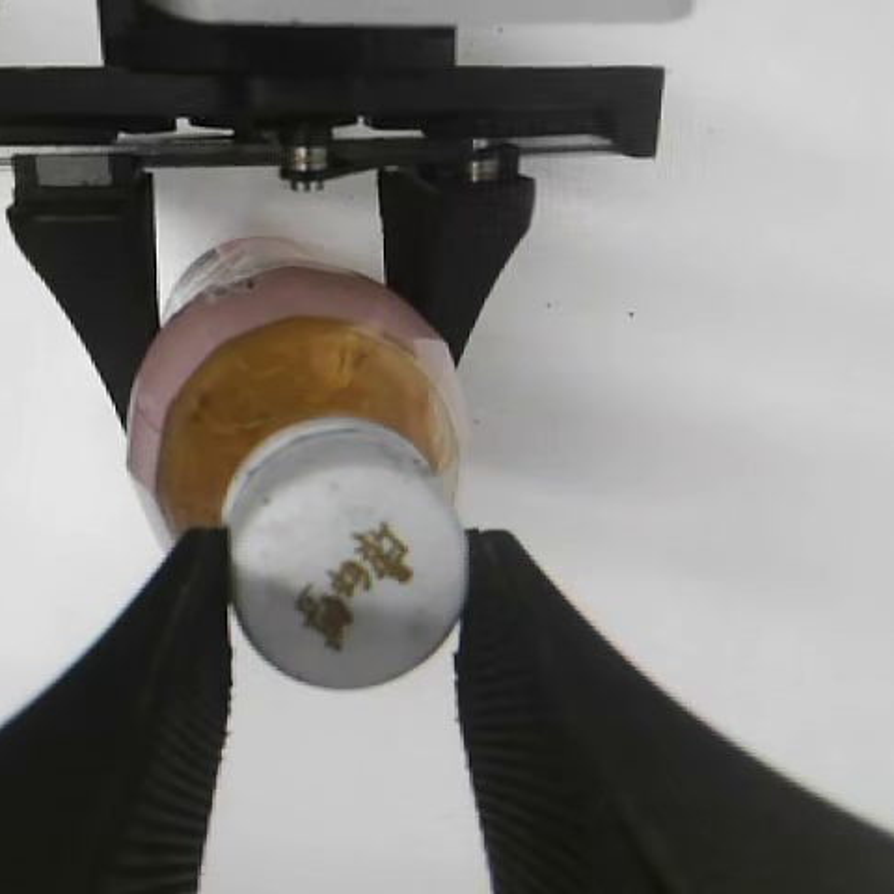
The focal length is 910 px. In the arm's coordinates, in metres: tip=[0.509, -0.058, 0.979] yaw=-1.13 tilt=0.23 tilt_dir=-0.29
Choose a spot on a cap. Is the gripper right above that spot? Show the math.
Cap: pixel (345, 583)
Spot straight below the gripper: (349, 604)
Offset right in the picture ≈ -0.003 m
Offset up in the picture ≈ 0.010 m
Picture right, in the arm's axes = (cos(yaw), sin(yaw)) = (cos(-1.13), sin(-1.13)) = (0.427, -0.904)
Picture up, in the arm's axes = (-sin(yaw), cos(yaw)) = (0.904, 0.427)
Move = offset right × picture right + offset up × picture up = -0.003 × (0.427, -0.904) + 0.010 × (0.904, 0.427) = (0.008, 0.007) m
New position = tip + move = (0.509, -0.058) + (0.008, 0.007) = (0.517, -0.051) m
Distance to move = √(0.008² + 0.007²) = 0.011 m
Lined up (within 0.02 m)? 0.011 < 0.02, so yes
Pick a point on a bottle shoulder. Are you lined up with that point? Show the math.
Bottle shoulder: pixel (300, 399)
Spot straight below the gripper: (349, 604)
Offset right in the picture ≈ -0.003 m
Offset up in the picture ≈ 0.024 m
Picture right, in the arm's axes = (cos(yaw), sin(yaw)) = (cos(-1.13), sin(-1.13)) = (0.427, -0.904)
Picture up, in the arm's axes = (-sin(yaw), cos(yaw)) = (0.904, 0.427)
Move = offset right × picture right + offset up × picture up = -0.003 × (0.427, -0.904) + 0.024 × (0.904, 0.427) = (0.020, 0.013) m
New position = tip + move = (0.509, -0.058) + (0.020, 0.013) = (0.529, -0.045) m
Distance to move = √(0.020² + 0.013²) = 0.024 m
Lined up (within 0.02 m)? 0.024 ≥ 0.02, so no
